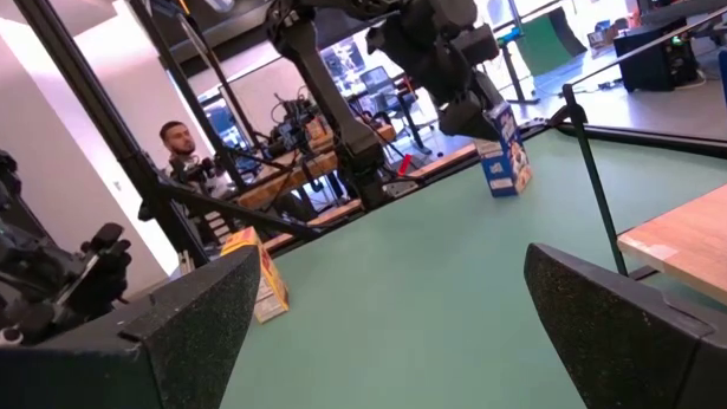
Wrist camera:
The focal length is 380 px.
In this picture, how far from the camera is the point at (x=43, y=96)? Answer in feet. 10.3 ft
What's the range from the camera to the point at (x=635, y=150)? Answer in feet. 1.8 ft
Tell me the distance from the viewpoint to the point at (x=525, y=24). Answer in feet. 10.7 ft
